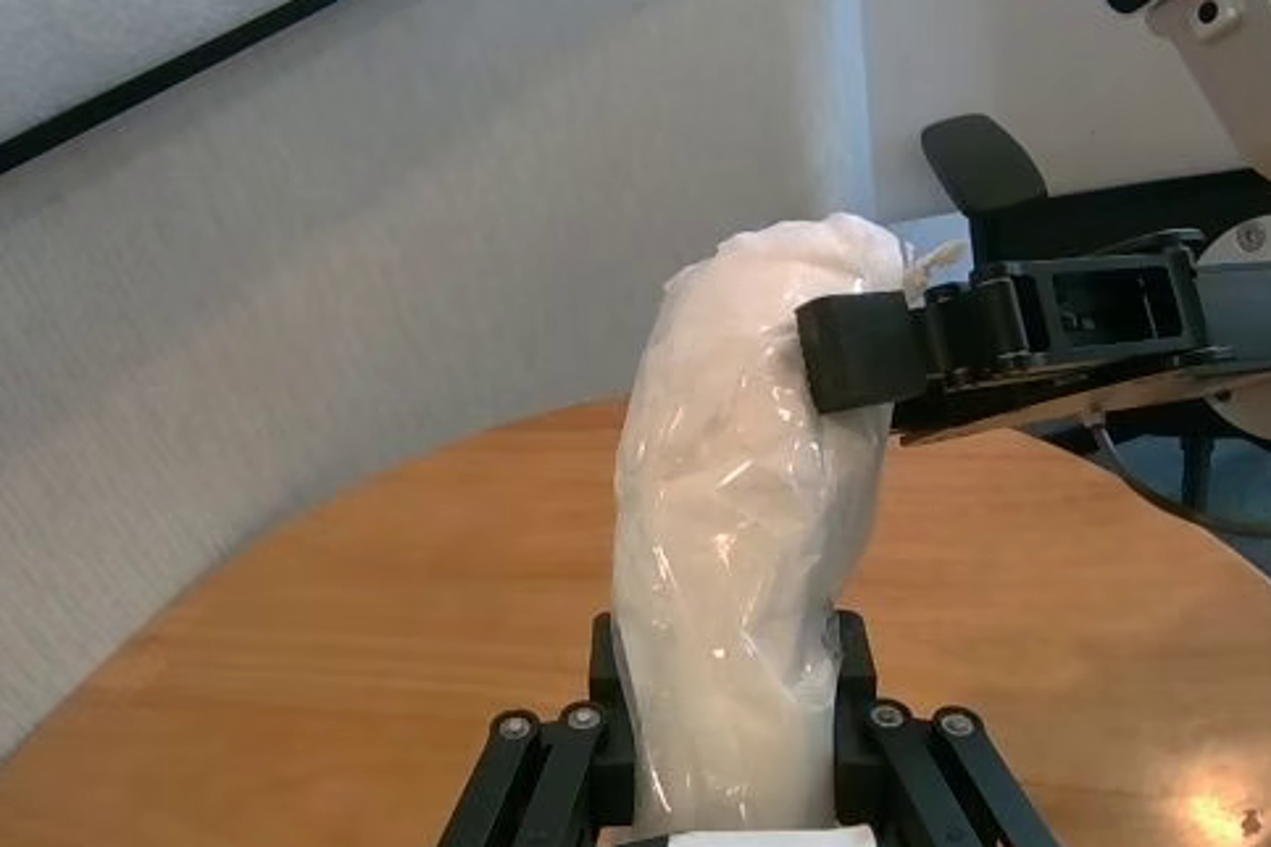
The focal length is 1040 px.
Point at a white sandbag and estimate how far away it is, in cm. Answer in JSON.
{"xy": [746, 490], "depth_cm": 15.8}
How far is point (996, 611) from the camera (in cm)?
42.5
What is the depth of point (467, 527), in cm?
54.8
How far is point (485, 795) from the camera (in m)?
0.131
